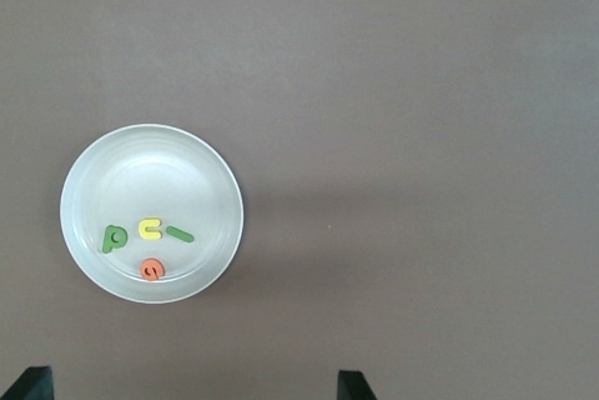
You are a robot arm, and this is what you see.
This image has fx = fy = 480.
The width of the beige plate is 201 millimetres.
